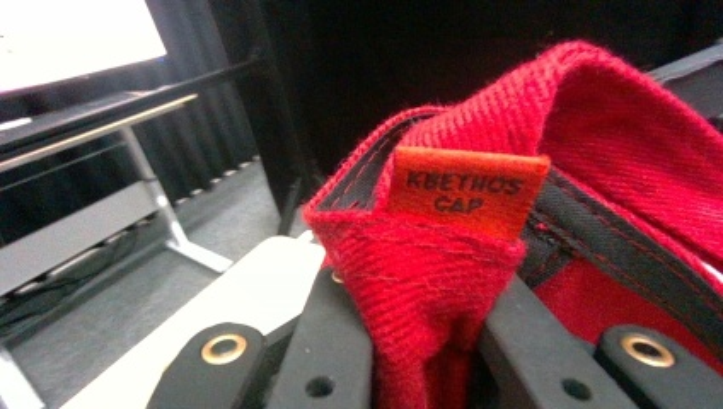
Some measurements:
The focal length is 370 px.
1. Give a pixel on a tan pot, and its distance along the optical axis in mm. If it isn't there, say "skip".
skip
